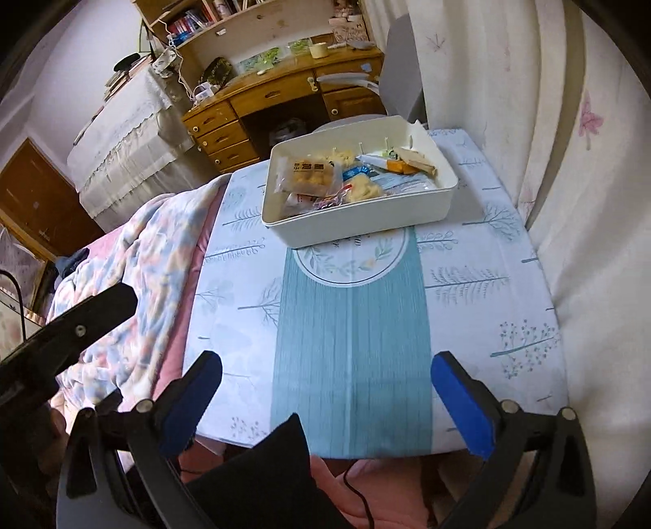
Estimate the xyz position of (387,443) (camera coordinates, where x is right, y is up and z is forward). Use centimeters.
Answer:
(7.7, -20.8, 26.3)

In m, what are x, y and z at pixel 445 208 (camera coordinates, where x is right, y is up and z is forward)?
(0.192, 0.116, 0.360)

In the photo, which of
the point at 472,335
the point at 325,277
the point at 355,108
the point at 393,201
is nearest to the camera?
the point at 472,335

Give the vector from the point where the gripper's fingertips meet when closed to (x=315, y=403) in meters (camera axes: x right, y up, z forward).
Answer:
(-0.016, -0.132, 0.184)

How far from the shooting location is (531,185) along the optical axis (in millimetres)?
317

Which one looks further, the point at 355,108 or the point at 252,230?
the point at 355,108

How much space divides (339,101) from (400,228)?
1.074m

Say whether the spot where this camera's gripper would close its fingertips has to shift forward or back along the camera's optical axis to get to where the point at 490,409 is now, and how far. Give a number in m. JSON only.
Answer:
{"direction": "back", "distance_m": 0.060}

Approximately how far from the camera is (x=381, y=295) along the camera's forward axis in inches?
14.05

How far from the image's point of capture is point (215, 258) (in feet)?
1.612

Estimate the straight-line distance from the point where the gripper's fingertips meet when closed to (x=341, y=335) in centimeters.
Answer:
22.3

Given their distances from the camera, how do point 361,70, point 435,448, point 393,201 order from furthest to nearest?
point 361,70, point 393,201, point 435,448

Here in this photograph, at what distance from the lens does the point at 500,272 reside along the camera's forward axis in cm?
31.5

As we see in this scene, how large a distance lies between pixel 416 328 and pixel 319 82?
124.0cm

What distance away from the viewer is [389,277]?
36.5 centimetres

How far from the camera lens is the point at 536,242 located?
0.311 meters

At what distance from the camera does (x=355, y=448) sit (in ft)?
0.887

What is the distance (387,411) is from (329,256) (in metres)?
0.255

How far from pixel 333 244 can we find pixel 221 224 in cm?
29.2

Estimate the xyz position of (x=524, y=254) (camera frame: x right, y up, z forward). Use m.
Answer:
(0.322, 0.042, 0.311)

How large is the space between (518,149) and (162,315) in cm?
82.5

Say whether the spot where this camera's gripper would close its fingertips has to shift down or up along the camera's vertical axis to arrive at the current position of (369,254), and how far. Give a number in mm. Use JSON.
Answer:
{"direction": "up", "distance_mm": 77}

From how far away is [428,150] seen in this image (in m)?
0.401

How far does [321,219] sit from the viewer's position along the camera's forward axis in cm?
36.6

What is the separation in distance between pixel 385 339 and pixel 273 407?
0.190 meters

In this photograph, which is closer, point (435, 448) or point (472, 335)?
point (435, 448)

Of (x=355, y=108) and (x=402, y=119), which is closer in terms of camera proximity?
(x=402, y=119)
